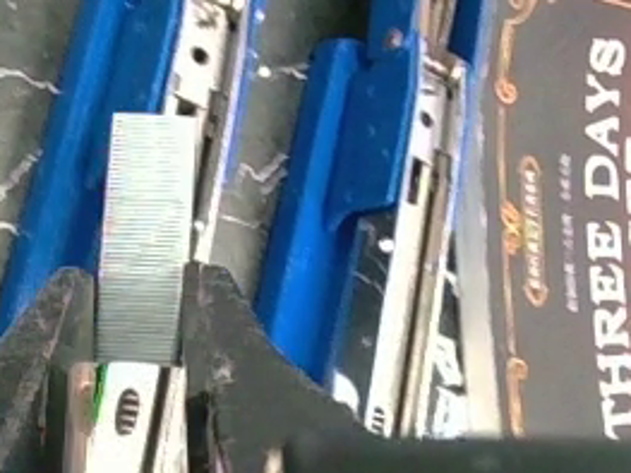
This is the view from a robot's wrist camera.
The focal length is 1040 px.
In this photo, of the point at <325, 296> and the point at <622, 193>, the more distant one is the point at <622, 193>.
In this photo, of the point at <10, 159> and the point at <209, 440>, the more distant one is the point at <10, 159>.
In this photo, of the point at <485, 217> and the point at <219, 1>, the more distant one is the point at <485, 217>.
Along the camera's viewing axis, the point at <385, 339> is 22cm out.
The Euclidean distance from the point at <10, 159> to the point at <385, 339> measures 9cm.
